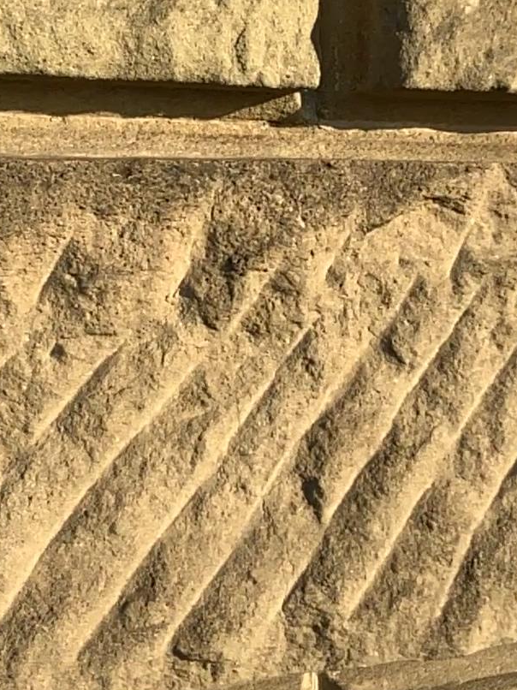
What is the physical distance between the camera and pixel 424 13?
1212 mm

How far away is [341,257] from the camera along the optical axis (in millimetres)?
1181

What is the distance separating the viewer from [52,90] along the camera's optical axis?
3.80 feet

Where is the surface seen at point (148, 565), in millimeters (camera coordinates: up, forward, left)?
(-177, 1128, 89)

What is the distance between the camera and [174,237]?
1.10m

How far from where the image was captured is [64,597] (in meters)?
1.09

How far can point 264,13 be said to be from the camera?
1.15 meters

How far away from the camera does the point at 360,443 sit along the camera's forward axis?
1206 mm

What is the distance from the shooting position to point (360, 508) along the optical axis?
3.96 feet

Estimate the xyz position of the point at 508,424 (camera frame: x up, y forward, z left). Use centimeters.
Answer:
(-7, 127, -23)

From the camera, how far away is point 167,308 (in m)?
1.12
